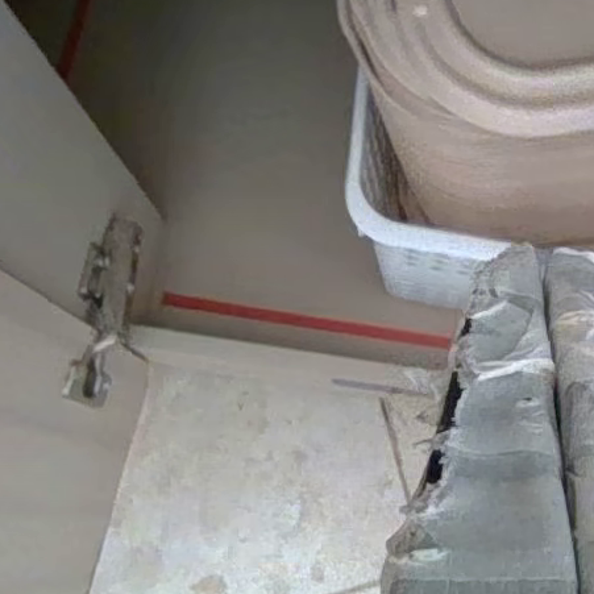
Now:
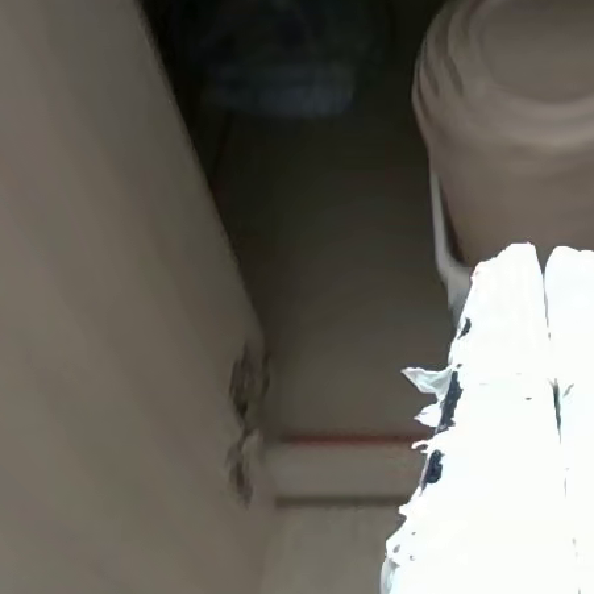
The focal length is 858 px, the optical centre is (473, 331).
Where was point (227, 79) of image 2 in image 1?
out of view
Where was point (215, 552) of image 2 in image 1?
[47, 482]
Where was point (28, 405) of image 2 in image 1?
out of view
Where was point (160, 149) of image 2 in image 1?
out of view
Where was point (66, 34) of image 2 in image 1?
out of view
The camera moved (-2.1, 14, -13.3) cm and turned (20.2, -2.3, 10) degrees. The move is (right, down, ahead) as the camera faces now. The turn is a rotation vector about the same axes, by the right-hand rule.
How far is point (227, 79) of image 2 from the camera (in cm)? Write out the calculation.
In image 1: out of view, so can't triangulate
Depth by eye: about 92.1 cm
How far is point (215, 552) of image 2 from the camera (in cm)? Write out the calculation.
In image 1: (47, 482)
Lens distortion: small
Corrected for the turn = (47, 482) rotated by (-20.2, 2.3, -10) degrees = (93, 906)
Disparity in y = 906 - 552 = 354 px
Pixels from centre = 906 - 331 = 575 px
Depth = (focal length * move down - pixels from centre * move ahead) / disparity = (858 * 14 - 575 * (-13.3)) / 354 = (12012 - (-7647.5)) / 354 = 19659.5 / 354 = 55.5 cm
